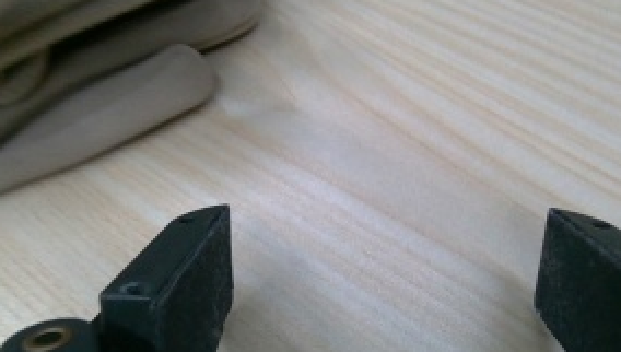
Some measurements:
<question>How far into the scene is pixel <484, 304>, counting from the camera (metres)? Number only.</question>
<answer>0.107</answer>
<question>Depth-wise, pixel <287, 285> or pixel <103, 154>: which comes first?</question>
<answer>pixel <287, 285></answer>
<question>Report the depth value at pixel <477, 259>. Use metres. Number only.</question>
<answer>0.113</answer>
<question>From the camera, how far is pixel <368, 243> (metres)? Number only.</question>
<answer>0.116</answer>
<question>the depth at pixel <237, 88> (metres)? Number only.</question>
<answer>0.144</answer>
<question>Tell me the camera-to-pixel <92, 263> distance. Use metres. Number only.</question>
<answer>0.116</answer>
